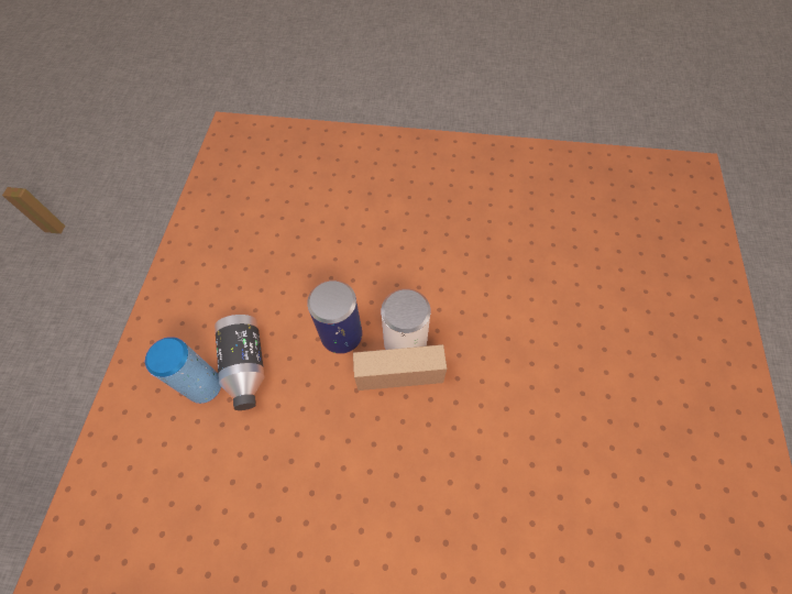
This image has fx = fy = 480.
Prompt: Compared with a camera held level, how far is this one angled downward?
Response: 63 deg

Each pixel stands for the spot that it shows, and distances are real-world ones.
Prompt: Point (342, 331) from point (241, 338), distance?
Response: 15.0 centimeters

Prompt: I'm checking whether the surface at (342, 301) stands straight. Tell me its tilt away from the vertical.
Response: 90 deg

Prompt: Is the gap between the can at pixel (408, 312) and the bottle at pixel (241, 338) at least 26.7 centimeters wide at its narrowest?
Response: no

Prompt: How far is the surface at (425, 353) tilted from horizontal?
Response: 0 deg

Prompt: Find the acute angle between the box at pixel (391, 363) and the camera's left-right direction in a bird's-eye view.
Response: 5 deg

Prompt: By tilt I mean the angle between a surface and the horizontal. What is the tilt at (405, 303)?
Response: 0 deg

